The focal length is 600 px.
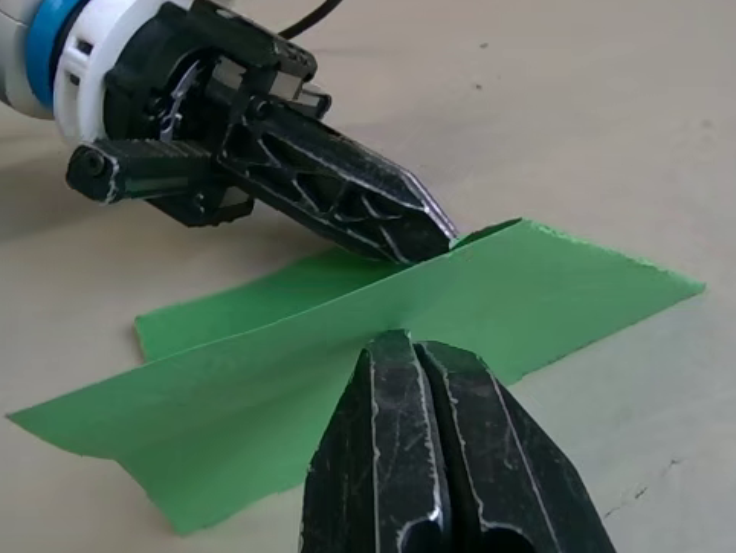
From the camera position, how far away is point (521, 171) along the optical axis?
0.220 meters

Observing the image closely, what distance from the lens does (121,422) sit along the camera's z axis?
4.06 inches

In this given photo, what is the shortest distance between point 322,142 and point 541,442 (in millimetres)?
122

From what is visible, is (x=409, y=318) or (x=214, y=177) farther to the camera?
(x=214, y=177)

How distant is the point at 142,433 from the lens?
0.107m

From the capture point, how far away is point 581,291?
14.2 centimetres

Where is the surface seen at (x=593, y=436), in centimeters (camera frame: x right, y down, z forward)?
(5.5, 3.9, 14.4)

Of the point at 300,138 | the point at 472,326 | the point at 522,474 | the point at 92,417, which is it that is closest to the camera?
the point at 522,474

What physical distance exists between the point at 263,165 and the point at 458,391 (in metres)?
0.116

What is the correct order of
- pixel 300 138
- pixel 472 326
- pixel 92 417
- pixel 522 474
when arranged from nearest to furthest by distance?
pixel 522 474, pixel 92 417, pixel 472 326, pixel 300 138

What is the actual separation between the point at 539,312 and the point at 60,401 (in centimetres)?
10.1

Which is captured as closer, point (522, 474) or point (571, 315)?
point (522, 474)

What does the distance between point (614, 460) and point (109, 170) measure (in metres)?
0.137

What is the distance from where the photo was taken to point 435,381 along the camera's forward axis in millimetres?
78

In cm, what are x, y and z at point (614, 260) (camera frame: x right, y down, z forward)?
(5.9, -0.4, 14.1)

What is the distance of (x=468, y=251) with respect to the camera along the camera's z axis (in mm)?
116

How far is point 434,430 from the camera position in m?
0.069

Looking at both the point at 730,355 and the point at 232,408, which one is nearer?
the point at 232,408

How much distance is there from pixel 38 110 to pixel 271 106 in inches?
3.20

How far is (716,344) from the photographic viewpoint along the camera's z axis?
0.157m

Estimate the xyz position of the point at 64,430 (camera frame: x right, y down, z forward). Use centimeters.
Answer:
(-5.1, 2.6, 10.0)

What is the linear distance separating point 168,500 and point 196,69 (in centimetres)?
11.7

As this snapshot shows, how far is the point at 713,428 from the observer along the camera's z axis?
0.462ft
